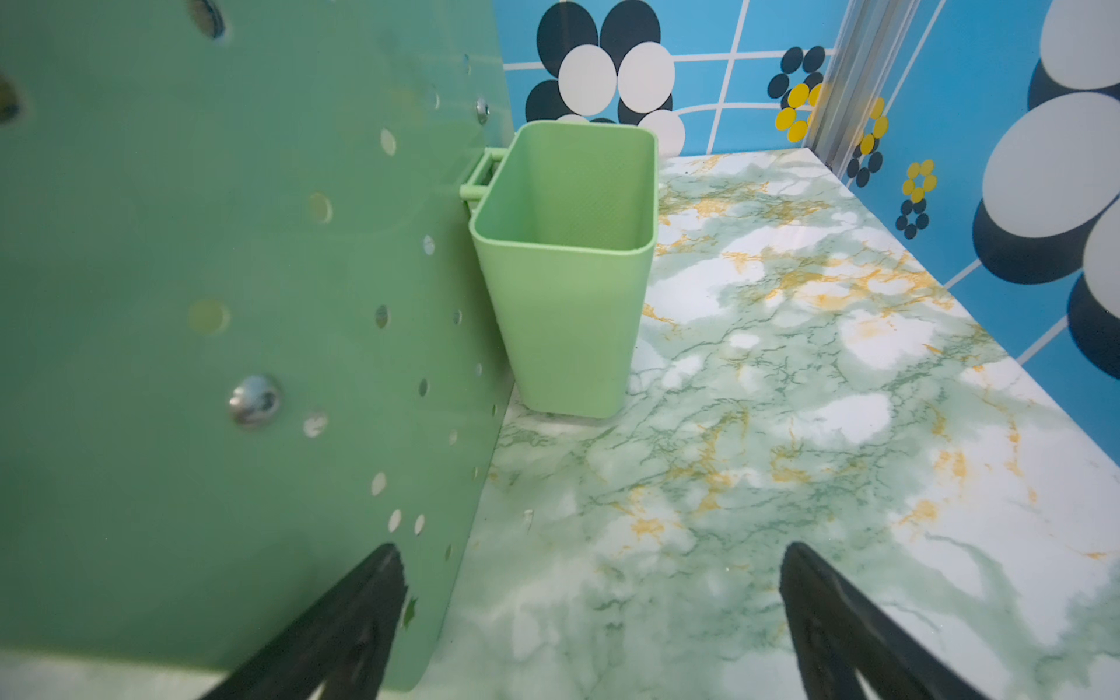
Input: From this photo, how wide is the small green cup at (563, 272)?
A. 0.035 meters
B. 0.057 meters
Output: B
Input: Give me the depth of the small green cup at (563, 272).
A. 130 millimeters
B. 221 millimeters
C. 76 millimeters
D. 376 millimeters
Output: A
